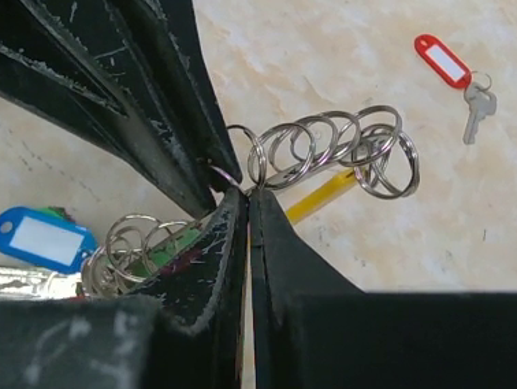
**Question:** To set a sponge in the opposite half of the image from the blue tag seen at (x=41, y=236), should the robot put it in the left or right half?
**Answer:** right

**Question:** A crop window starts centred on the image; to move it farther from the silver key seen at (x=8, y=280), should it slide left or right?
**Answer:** right

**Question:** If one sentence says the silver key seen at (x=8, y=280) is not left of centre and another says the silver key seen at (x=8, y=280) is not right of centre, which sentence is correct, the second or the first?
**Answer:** the second

